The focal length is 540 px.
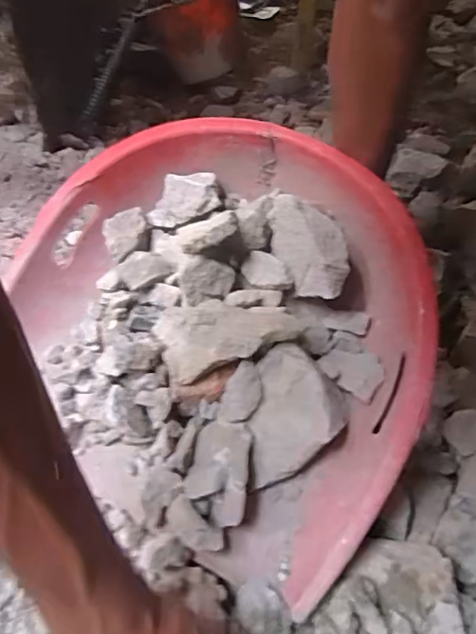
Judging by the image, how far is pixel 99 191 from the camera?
61.8 cm

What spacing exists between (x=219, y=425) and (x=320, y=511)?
0.123m

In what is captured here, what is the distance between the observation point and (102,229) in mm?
628

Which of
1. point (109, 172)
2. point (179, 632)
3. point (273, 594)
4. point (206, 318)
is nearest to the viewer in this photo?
point (179, 632)

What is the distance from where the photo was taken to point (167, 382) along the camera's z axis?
554 mm

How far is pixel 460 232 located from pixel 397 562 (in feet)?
1.686

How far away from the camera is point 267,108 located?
107.7 cm

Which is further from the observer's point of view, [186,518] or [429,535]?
[429,535]

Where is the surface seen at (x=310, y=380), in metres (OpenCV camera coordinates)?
(0.070, 0.056, 0.534)

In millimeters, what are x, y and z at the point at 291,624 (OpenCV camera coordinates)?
(44, 245, 491)

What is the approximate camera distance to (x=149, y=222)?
2.120 ft

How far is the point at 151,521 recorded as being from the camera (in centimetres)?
50.8

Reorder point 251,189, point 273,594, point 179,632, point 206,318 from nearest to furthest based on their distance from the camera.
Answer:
1. point 179,632
2. point 273,594
3. point 206,318
4. point 251,189

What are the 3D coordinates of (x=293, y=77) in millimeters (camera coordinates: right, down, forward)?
(125, -541, 1151)

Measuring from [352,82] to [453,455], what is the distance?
42.8 centimetres

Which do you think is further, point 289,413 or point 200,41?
point 200,41

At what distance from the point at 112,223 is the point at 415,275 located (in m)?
0.340

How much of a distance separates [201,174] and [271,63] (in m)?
0.721

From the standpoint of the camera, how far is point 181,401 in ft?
1.808

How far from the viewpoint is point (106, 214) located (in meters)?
0.628

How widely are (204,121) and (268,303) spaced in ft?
0.748

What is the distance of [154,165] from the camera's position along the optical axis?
2.081ft
